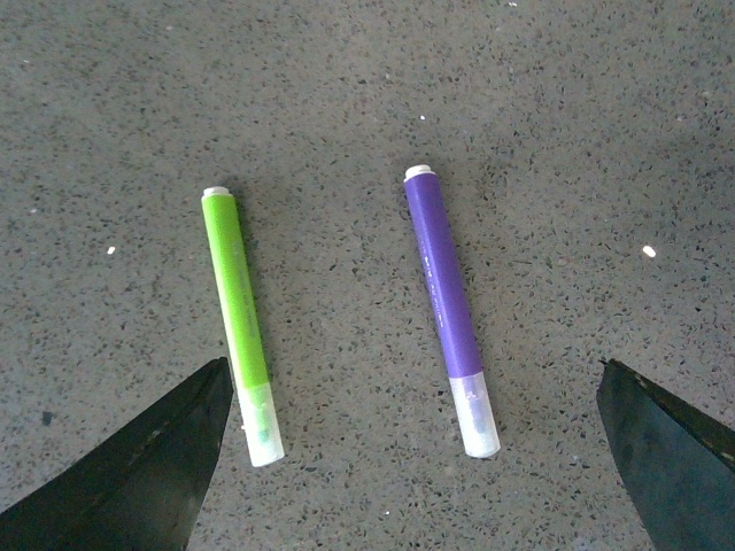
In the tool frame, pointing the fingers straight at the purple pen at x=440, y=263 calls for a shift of 24 millimeters to the right and 25 millimeters down.
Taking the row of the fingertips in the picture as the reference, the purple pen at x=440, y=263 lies above it.
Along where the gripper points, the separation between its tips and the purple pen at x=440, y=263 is 103 millimeters.
